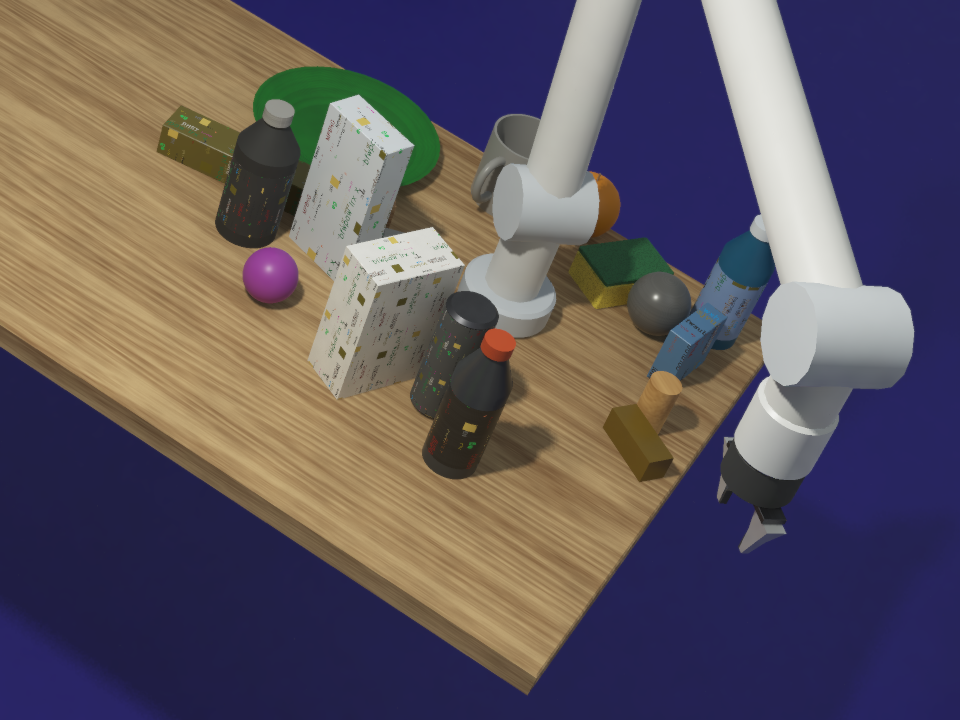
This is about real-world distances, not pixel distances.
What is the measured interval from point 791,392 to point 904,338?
0.308 ft

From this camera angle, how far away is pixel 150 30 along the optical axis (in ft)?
7.037

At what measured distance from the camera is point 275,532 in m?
2.666

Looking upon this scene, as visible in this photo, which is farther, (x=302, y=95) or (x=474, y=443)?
(x=302, y=95)

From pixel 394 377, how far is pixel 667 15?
2.461 m

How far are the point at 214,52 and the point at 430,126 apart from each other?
0.270 meters

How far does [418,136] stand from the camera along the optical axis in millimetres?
2130

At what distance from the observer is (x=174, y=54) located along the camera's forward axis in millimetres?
2125

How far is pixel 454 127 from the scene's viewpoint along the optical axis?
3539mm

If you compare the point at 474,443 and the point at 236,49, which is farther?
the point at 236,49

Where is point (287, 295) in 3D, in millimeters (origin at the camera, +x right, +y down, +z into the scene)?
(-194, -65, 1849)

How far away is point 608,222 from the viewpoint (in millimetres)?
2078

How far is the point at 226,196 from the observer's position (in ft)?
6.217

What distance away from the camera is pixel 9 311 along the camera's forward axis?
174.8 cm

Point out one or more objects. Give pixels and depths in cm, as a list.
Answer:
- ball [270, 275]: 182.8 cm

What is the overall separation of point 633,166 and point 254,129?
1866 millimetres

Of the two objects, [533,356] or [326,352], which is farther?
[533,356]

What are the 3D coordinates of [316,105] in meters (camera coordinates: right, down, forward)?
(-0.190, -0.296, 2.132)
